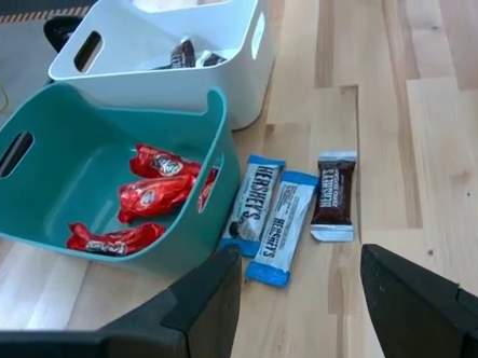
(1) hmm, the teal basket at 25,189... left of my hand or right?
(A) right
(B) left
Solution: (B)
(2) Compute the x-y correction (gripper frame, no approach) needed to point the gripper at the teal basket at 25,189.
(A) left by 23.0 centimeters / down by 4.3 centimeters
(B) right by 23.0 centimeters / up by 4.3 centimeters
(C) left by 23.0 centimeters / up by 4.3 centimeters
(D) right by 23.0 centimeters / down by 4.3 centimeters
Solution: (A)
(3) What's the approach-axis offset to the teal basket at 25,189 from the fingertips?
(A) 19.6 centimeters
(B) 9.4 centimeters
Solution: (A)
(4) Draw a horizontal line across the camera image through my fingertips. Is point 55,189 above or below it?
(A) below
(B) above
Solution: (B)
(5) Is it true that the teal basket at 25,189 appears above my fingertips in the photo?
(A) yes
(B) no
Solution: (A)
